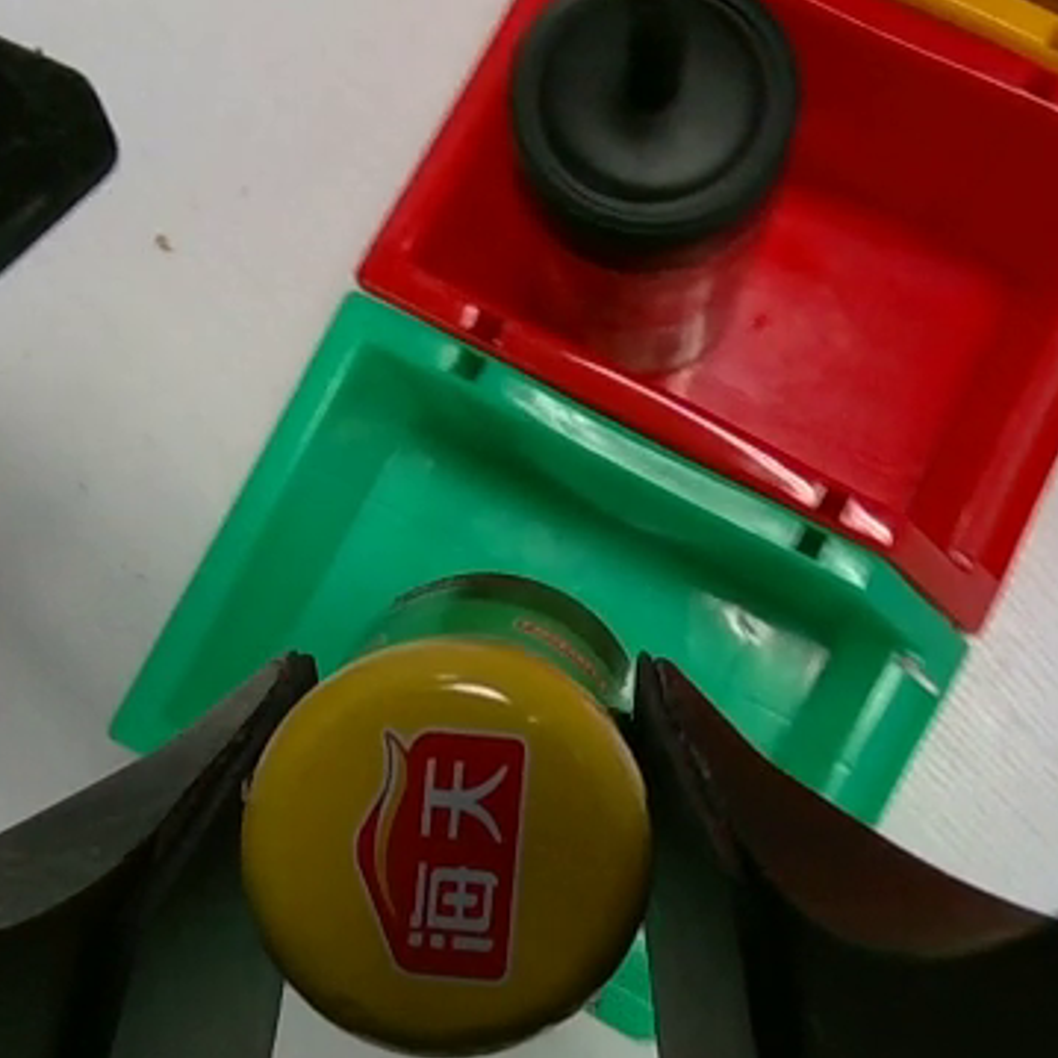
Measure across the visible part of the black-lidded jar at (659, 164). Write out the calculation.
Real size ≈ 5.7 cm
Opposite edges: (512, 107), (764, 206)
Size in pixels = √((764 − 512)² + (206 − 107)²) = 271 px
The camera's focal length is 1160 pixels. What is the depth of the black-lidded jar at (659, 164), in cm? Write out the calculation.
Depth = focal length × real size ÷ size in pixels = 1160 × 5.7 ÷ 271 = 24.4 cm
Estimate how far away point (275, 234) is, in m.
0.357
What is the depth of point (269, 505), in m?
0.271
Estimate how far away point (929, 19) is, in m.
0.271
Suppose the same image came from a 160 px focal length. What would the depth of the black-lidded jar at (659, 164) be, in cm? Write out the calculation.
Depth = focal length × real size ÷ size in pixels = 160 × 5.7 ÷ 271 = 3.4 cm
